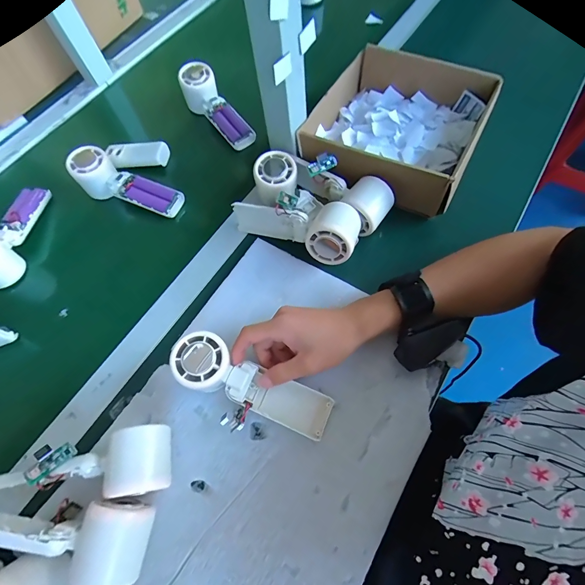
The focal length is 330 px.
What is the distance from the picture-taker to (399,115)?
18.94 inches

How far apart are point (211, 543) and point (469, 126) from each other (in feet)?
1.934

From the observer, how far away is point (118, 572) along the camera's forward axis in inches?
10.52

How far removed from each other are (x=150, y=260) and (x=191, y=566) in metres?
0.720

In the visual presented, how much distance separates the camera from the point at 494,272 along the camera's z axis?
0.362 meters

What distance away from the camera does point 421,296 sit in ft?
1.080

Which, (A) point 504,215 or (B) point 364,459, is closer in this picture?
(B) point 364,459

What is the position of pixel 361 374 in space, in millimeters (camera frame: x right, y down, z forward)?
(73, 87, 350)

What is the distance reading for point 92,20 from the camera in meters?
0.674

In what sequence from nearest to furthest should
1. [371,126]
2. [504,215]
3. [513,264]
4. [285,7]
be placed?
[285,7] < [513,264] < [371,126] < [504,215]

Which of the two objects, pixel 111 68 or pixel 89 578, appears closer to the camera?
pixel 89 578

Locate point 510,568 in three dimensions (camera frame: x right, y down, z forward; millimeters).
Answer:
(155, 196, 235)

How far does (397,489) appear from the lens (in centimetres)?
30.8

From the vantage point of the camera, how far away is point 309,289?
404mm

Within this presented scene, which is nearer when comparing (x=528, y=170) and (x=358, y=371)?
(x=358, y=371)

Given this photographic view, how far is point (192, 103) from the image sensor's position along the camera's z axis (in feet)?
1.814

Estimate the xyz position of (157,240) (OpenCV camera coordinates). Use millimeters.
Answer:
(-348, -133, 854)

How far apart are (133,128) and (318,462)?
738mm

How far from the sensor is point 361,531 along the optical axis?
0.974 feet

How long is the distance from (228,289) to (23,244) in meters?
0.318

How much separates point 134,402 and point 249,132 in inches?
16.55

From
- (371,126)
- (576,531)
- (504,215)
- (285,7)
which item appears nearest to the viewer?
(576,531)
